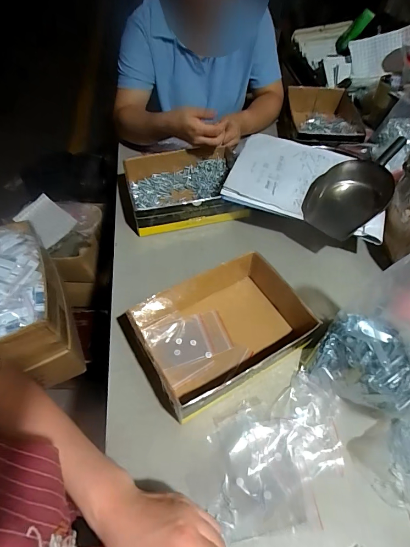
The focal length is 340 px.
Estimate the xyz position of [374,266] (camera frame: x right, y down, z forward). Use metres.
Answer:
(0.331, -0.013, 0.660)

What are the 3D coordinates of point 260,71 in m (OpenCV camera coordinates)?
(0.148, -0.533, 0.893)

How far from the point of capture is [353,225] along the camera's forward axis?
611mm

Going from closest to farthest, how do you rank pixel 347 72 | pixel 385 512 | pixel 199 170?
pixel 385 512 < pixel 199 170 < pixel 347 72

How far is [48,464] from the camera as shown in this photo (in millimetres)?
274

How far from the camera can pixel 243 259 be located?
58.0 centimetres

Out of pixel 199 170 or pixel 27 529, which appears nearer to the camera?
pixel 27 529

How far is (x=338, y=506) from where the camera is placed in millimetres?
432

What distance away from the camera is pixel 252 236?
2.344 feet

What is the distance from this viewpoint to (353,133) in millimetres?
819

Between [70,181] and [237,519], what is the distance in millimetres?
1147

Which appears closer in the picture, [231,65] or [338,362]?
[338,362]

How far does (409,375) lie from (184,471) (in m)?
0.338

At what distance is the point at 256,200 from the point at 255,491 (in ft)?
1.566

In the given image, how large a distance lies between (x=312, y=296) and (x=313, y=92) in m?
0.649

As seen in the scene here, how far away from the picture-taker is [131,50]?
819 mm

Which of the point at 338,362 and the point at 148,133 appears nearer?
the point at 338,362

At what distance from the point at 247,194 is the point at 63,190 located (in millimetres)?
857

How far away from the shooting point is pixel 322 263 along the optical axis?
2.245ft

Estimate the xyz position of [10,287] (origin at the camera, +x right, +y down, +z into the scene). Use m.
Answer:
(-0.373, 0.027, 0.646)

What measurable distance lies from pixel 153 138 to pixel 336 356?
625 mm

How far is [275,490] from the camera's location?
434mm

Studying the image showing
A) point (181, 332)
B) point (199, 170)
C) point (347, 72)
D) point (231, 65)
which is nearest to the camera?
point (181, 332)
